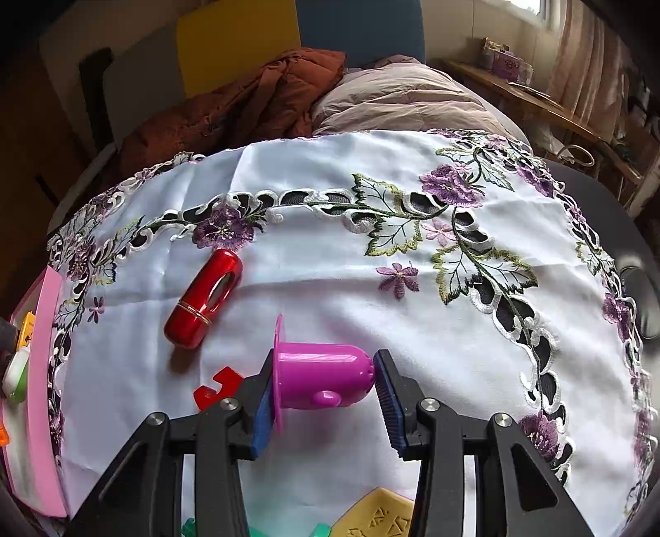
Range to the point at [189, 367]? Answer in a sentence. The distance between the lens and the point at [189, 367] is 14.2 centimeters.
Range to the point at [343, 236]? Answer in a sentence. The distance between the lens and the point at [343, 236] is 18.6 centimeters.
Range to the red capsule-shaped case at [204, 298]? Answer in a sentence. The distance between the lens and the red capsule-shaped case at [204, 298] is 14.8 centimeters.
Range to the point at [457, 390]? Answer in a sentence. The distance between the lens and the point at [457, 390] is 12.4 centimeters.
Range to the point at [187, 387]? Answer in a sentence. The distance between the lens and the point at [187, 387] is 13.5 centimeters.
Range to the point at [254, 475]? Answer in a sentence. The distance between the lens and the point at [254, 475] is 10.9 centimeters.
